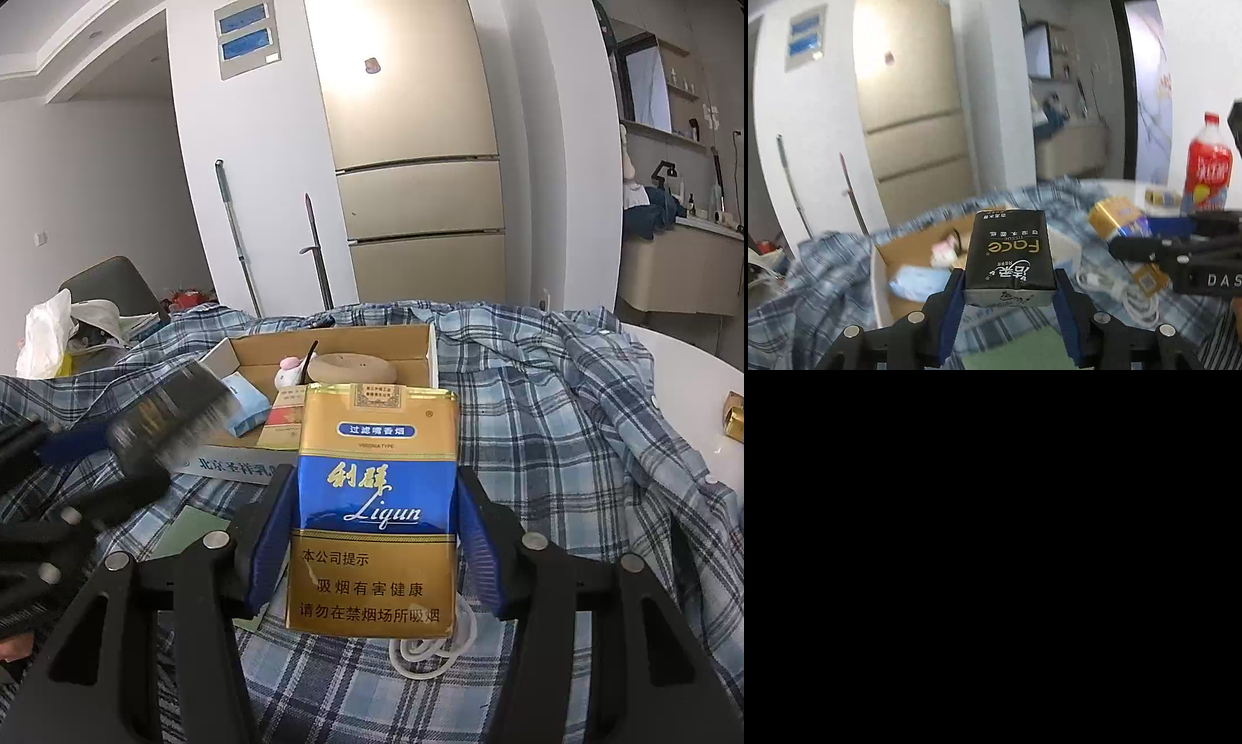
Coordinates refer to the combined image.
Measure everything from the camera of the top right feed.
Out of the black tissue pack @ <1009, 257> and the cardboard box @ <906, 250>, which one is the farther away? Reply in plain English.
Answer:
I'd go with the cardboard box.
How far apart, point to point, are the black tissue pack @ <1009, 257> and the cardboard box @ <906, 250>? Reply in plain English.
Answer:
Just about 0.269 meters.
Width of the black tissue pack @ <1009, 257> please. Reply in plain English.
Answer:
Best guess: 0.045 meters.
